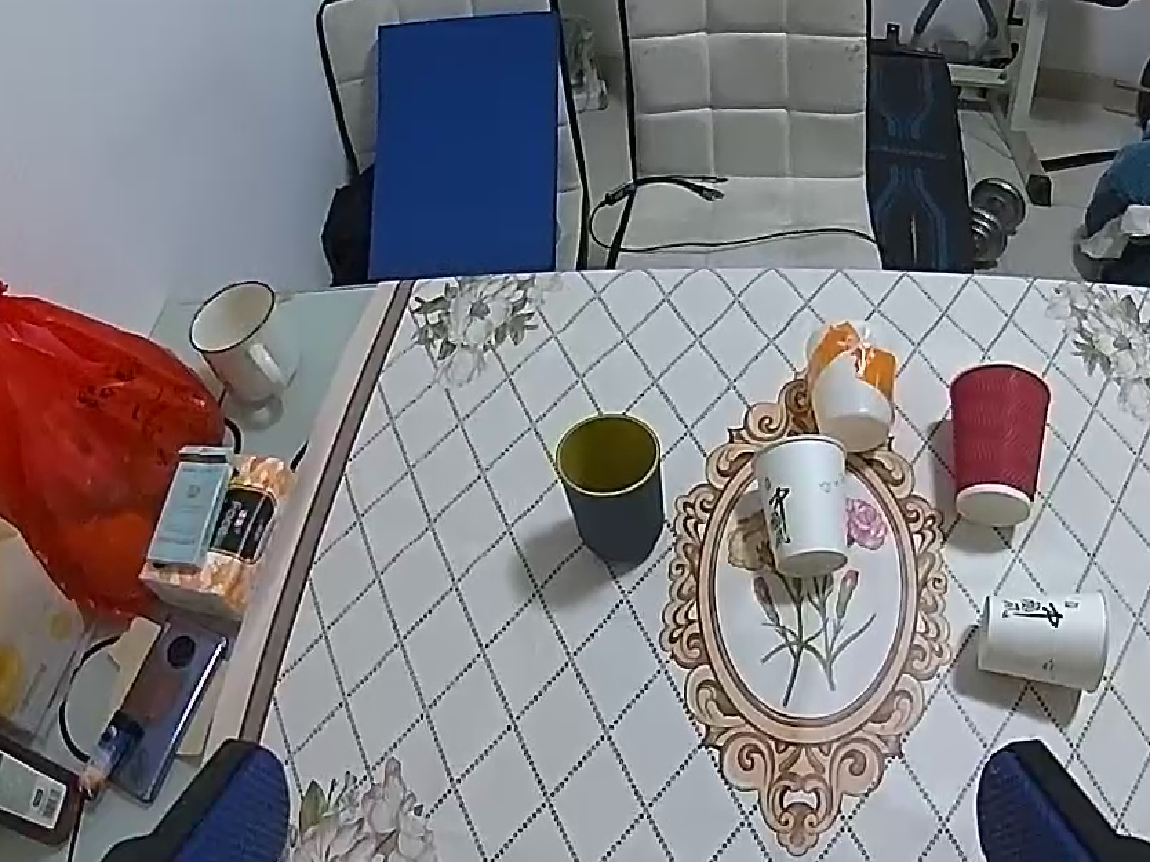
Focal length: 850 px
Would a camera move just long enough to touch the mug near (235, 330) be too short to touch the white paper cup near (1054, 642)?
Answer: No.
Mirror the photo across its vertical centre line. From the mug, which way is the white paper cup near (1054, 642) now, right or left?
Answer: Left.
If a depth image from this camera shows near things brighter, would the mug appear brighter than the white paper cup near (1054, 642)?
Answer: No.
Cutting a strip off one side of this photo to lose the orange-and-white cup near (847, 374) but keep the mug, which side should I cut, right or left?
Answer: Right.
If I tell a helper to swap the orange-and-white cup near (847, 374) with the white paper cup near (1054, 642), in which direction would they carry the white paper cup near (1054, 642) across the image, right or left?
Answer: Left.
